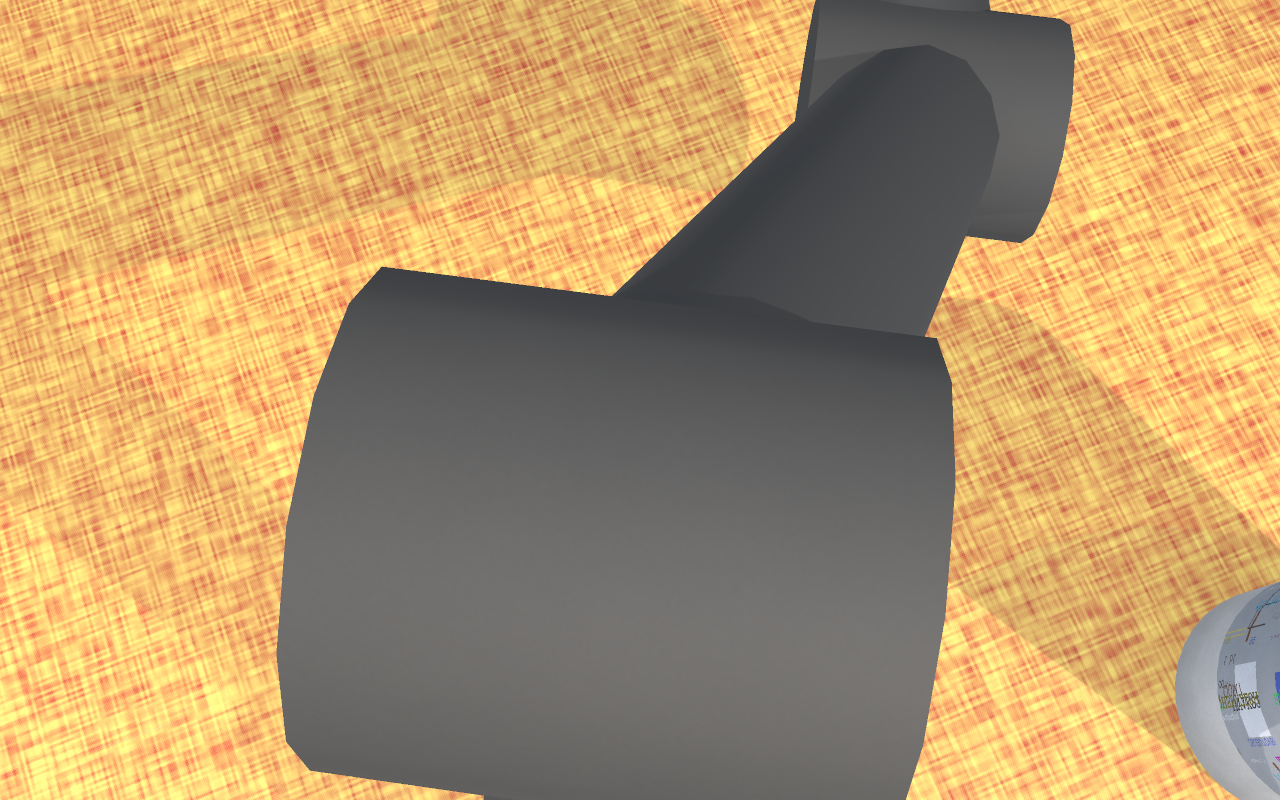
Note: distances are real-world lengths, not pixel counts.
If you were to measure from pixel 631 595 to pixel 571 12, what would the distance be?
1.649ft

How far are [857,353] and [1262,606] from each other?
373 mm

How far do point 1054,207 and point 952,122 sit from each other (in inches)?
10.66

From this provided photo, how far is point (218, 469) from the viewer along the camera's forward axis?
1.808 feet

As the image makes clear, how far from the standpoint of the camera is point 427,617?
0.496 feet

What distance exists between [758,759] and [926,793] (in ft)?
1.278

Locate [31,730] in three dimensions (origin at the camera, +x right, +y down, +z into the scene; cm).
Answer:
(-23.7, 12.9, 52.2)

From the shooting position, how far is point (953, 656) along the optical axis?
53.0 cm

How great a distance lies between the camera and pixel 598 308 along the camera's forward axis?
172mm

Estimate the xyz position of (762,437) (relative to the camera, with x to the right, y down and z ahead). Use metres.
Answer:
(0.014, 0.004, 0.154)

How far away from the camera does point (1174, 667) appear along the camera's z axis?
52.9 cm

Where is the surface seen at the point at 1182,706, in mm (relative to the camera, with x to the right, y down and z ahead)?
(210, 119, 519)

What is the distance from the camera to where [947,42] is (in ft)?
1.267

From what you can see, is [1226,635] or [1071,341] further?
[1071,341]

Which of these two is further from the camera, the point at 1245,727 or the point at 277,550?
the point at 277,550

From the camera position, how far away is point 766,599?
0.487 feet

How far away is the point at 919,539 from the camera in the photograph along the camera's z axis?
15.0cm

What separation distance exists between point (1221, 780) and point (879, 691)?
1.400 feet

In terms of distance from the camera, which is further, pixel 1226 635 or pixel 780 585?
pixel 1226 635

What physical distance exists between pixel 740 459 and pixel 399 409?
0.040 metres

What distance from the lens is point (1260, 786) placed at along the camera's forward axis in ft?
1.589

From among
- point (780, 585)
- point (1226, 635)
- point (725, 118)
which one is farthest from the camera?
point (725, 118)

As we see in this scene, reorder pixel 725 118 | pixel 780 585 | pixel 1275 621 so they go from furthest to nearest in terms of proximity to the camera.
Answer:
pixel 725 118, pixel 1275 621, pixel 780 585
